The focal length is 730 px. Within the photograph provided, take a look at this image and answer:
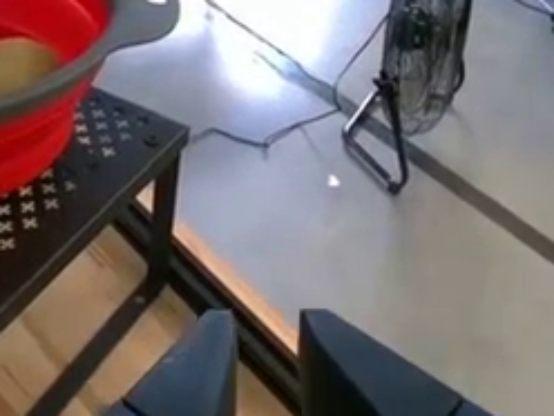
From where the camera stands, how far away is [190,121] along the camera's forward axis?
2041mm

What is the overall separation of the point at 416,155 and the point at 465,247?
1.174ft

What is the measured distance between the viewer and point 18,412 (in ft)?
1.324

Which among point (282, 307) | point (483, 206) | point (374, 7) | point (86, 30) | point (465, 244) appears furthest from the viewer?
point (374, 7)

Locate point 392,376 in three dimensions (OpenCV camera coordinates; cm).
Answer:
(1.3, 1.9, 8.2)

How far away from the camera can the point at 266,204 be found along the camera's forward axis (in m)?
1.832

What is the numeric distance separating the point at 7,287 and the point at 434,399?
0.258 meters

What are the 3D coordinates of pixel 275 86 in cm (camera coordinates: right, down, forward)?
(-1.0, -37.4, 223.1)

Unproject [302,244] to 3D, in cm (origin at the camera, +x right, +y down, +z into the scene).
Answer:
(5.6, 8.8, 175.2)

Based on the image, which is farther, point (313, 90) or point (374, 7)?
point (374, 7)

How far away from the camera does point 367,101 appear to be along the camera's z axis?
84.82 inches

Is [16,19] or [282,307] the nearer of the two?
[16,19]

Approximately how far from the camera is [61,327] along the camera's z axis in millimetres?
451

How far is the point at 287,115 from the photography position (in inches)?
83.90

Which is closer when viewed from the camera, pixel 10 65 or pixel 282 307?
pixel 10 65

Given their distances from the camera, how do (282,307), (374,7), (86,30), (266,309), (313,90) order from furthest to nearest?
(374,7) > (313,90) > (282,307) > (266,309) > (86,30)

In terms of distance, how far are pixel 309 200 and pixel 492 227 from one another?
476mm

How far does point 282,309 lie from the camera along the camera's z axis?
5.238 ft

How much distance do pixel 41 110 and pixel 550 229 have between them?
6.070ft

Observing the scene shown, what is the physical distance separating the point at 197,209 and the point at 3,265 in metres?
1.480

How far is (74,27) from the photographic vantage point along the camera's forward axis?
36.7cm

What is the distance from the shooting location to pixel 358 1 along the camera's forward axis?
274.4 cm

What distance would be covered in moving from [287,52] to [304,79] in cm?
15.5
